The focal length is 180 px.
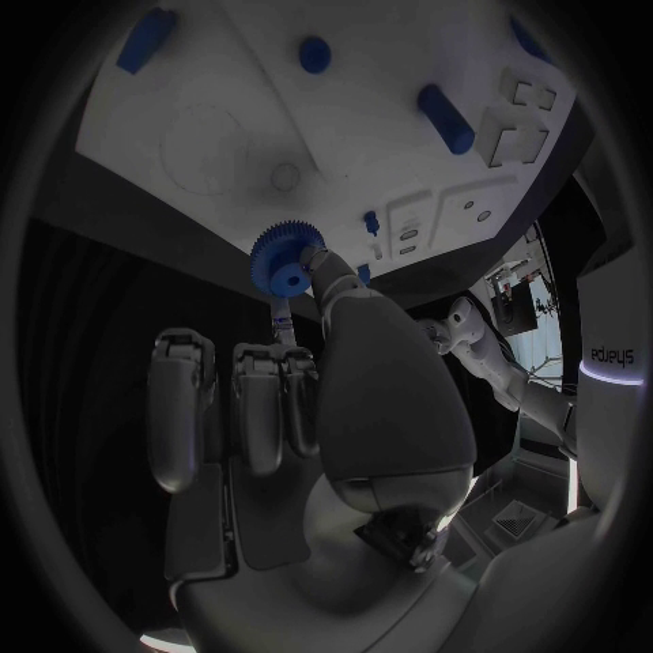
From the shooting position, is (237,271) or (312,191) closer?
(312,191)

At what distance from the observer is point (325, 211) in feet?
0.56

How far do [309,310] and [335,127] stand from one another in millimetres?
386

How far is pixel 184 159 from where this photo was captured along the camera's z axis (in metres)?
0.08

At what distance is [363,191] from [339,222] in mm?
42

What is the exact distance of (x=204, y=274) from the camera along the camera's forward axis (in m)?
0.22

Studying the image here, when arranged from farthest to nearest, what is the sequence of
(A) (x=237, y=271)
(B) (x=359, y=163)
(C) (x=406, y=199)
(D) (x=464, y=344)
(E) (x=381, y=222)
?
(D) (x=464, y=344) → (A) (x=237, y=271) → (E) (x=381, y=222) → (C) (x=406, y=199) → (B) (x=359, y=163)

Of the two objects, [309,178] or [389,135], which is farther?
[309,178]

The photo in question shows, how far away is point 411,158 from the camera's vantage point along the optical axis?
0.396 feet

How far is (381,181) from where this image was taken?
144mm

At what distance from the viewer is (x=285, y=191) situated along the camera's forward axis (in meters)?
0.14

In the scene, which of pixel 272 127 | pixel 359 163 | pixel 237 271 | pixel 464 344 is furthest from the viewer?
pixel 464 344

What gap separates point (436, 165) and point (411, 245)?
0.12 meters

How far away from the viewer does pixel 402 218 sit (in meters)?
0.18

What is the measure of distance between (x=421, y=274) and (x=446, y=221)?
19.3 cm

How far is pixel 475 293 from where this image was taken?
1.12 meters

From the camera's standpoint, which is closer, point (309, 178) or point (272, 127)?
point (272, 127)

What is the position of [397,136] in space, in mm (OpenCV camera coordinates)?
(52, -103, 93)

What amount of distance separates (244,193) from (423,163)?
0.16 metres

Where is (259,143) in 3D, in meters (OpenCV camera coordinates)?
(-0.042, -0.098, 0.095)

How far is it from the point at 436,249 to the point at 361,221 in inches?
6.60

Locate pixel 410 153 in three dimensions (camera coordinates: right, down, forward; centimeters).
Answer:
(7.3, -11.4, 11.5)

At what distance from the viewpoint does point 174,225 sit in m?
0.13
